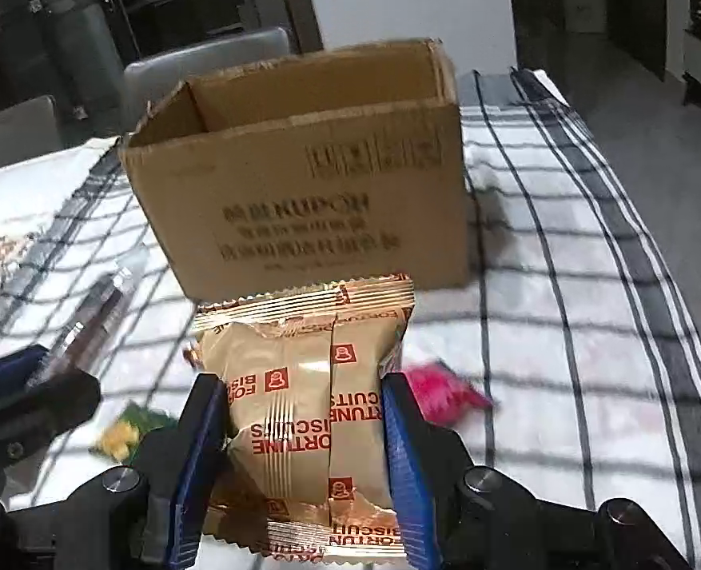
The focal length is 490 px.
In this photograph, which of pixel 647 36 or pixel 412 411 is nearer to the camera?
pixel 412 411

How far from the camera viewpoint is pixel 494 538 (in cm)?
6.8

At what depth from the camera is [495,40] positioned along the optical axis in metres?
1.334

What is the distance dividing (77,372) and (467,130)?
0.528m

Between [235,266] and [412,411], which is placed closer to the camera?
[412,411]

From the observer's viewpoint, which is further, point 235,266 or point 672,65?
point 672,65

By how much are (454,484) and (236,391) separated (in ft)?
0.188

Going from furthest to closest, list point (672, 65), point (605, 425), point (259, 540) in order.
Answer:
point (672, 65) → point (605, 425) → point (259, 540)

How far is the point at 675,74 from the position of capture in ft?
6.764

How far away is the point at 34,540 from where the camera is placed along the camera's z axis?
0.062m

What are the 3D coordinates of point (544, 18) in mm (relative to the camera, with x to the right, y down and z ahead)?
(1456, -1877, 2991)

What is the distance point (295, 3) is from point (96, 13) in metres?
0.790

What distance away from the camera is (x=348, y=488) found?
100mm

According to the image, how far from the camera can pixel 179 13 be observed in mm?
3093

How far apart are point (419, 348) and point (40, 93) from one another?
2.088m

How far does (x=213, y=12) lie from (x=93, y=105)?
1848mm

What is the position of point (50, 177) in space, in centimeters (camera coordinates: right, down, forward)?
(-53.3, -18.8, 74.9)

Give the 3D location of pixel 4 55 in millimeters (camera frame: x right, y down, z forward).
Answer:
(-1463, -973, 1551)

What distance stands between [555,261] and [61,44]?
196.6 centimetres

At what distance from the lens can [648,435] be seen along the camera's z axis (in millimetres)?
249

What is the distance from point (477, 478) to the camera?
8.2 cm

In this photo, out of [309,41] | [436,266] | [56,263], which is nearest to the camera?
[436,266]

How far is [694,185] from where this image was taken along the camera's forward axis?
1.535 m
